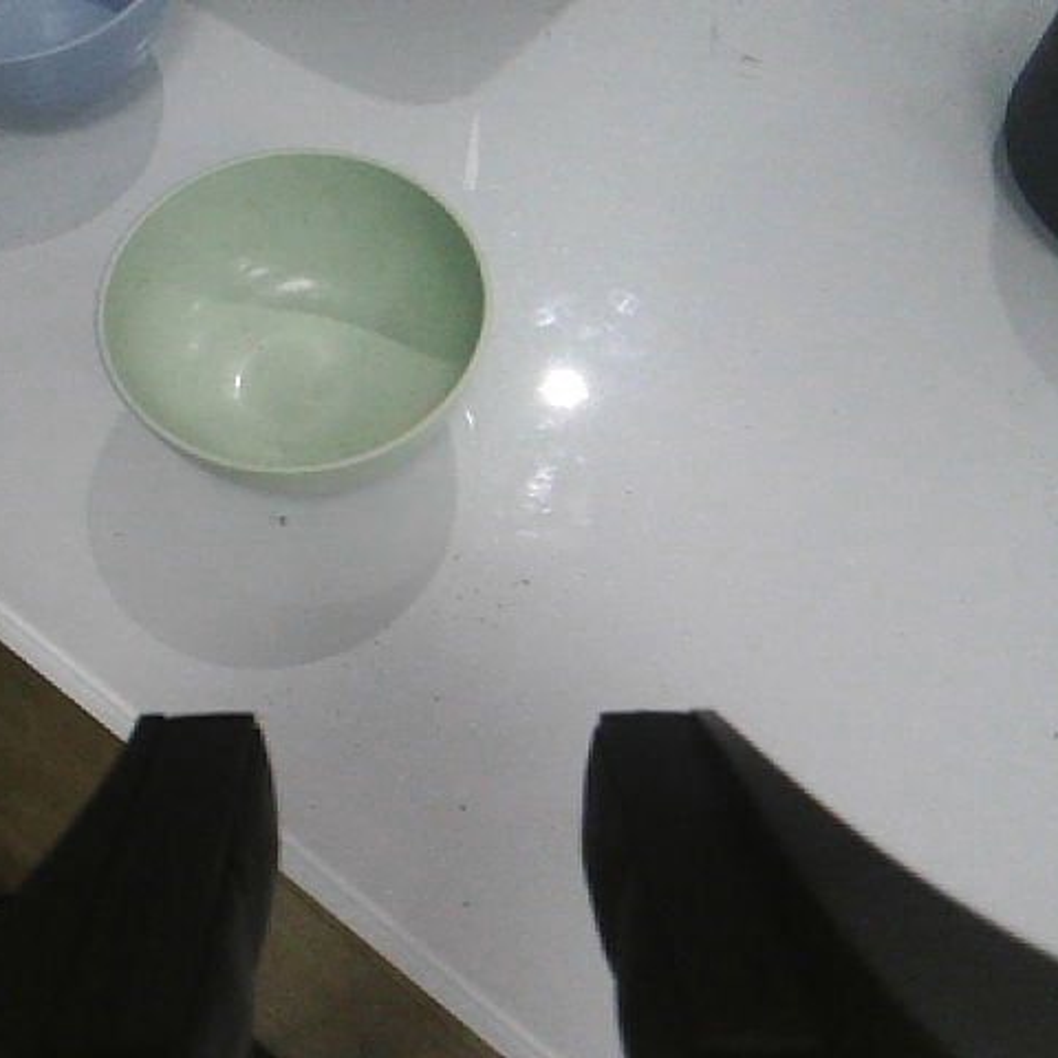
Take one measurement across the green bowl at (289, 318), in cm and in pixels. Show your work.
Physical size ≈ 13.1 cm
Opposite edges: (100, 315), (483, 315)
Size in pixels = 483 - 100 = 383 px
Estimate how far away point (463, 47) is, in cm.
50.8
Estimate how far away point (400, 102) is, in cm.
49.3
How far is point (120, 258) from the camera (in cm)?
37.9
